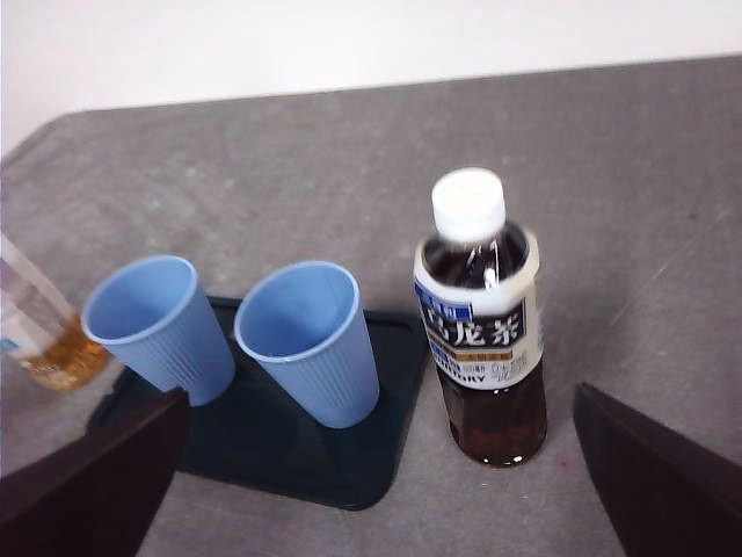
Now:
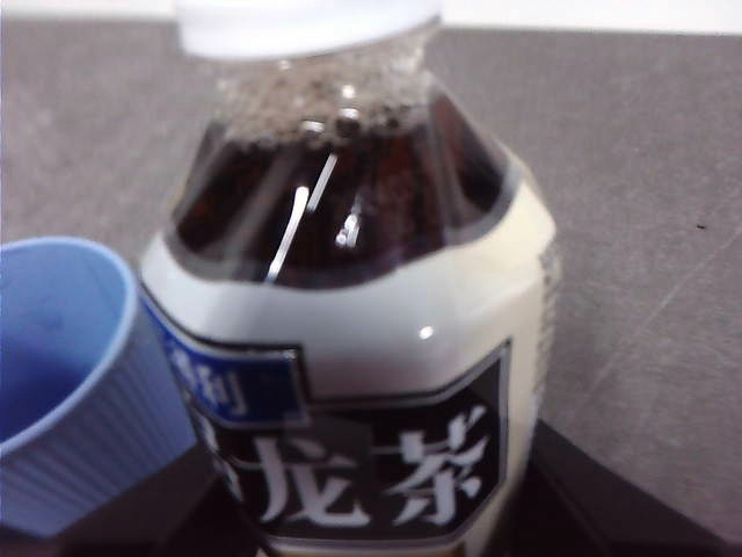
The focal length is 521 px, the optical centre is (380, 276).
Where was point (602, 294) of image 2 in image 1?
[617, 269]
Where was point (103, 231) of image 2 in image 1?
[288, 257]
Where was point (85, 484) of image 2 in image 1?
[339, 372]
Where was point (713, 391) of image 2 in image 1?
[689, 324]
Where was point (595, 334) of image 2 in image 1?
[611, 295]
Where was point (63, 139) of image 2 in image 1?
[246, 199]
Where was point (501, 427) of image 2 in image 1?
on the gripper
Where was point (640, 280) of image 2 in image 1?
[645, 257]
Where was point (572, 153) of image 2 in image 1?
[600, 170]
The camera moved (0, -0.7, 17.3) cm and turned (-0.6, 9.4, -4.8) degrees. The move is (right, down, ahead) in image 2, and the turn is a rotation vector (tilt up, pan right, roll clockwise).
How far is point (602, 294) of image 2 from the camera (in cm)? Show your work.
Match in image 1: (617, 269)
Lens distortion: small
With the camera's turn undone = (617, 269) rotated by (0.6, -9.4, 4.8) degrees = (520, 279)
Shift in x = 520 - 602 = -82 px
Pixels from centre = 520 - 380 = 140 px
Depth = (focal length * move right - pixels from centre * move ahead) / shift = (521 * 0 - 140 * 17.3) / (-82) = (0 - 2422) / (-82) = -2422 / (-82) = 29.5 cm
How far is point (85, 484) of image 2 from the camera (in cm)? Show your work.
Match in image 1: (339, 372)
Lens distortion: small
With the camera's turn undone = (339, 372) rotated by (0.6, -9.4, 4.8) degrees = (243, 361)
Shift in x = 243 - 85 = 158 px
Pixels from centre = 243 - 380 = -137 px
Depth = (focal length * move right - pixels from centre * move ahead) / shift = (521 * 0 - (-137) * 17.3) / 158 = (0 - (-2370.1)) / 158 = 2370.1 / 158 = 15.0 cm
